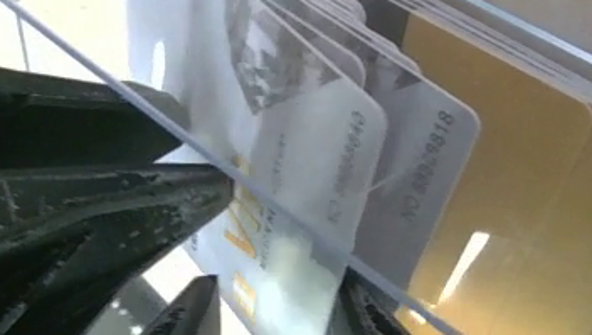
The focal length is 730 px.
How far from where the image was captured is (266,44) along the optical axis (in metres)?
0.127

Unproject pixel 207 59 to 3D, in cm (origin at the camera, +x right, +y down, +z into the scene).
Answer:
(-1.7, -2.1, 14.3)

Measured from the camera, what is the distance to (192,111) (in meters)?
0.155

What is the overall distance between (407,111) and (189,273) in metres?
0.162

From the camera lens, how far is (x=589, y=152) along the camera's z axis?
11.8cm

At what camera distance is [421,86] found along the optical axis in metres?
0.113

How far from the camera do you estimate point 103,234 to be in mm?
127

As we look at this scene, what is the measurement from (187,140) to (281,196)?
25mm

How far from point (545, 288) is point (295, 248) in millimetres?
48

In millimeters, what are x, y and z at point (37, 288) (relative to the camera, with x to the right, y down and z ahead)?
(-45, 21, 126)

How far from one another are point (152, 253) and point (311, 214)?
0.034 m

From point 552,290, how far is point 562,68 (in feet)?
0.139

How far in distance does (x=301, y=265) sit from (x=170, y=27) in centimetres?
5.5

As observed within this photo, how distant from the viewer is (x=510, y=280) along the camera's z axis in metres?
0.141

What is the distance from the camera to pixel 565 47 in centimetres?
12.0

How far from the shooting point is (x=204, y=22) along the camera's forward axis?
0.138 meters

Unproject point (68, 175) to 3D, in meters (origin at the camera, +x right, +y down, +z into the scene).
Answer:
(-0.038, 0.001, 0.121)

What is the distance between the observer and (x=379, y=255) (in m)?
0.134
